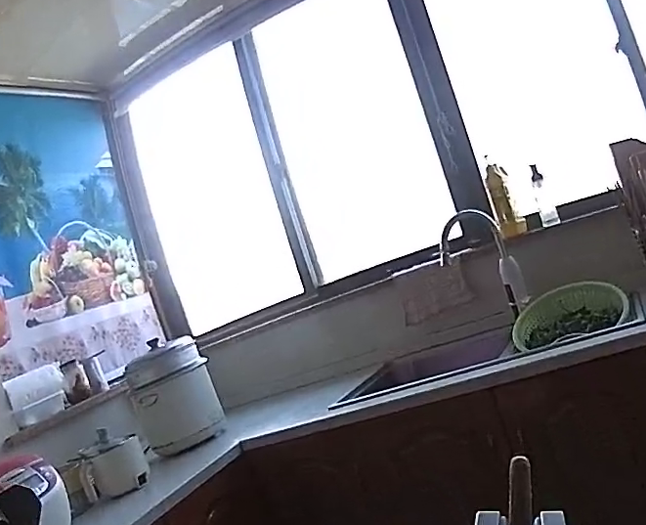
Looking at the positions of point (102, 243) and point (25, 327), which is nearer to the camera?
point (25, 327)

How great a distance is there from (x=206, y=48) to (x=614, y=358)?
1.997 metres

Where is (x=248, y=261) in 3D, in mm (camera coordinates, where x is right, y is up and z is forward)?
(-300, 10, 2421)

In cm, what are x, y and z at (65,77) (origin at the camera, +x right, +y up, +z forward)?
(-115.2, 81.2, 236.1)

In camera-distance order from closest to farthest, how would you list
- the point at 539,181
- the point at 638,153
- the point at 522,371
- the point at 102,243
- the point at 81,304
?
1. the point at 522,371
2. the point at 638,153
3. the point at 539,181
4. the point at 81,304
5. the point at 102,243

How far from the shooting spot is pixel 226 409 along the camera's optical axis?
226.2 centimetres

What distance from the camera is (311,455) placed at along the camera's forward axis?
4.875ft

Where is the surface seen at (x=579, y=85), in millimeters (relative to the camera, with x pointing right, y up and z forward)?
(795, 611, 1805)

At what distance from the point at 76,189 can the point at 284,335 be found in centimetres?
106.1

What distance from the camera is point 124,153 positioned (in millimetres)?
2575

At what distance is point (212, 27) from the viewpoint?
236.2 centimetres

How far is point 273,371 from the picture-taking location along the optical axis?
2218 millimetres

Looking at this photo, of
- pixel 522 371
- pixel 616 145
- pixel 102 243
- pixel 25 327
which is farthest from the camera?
pixel 102 243

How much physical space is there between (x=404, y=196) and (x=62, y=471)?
142.1 cm

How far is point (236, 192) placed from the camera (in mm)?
2417

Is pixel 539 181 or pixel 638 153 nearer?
pixel 638 153

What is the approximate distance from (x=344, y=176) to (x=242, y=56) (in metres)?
0.683

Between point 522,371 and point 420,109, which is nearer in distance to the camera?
point 522,371

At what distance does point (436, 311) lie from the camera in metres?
1.856

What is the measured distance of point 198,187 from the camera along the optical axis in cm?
249.9

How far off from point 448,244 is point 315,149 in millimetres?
673

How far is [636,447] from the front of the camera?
111.9 cm

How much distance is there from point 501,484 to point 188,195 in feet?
5.856
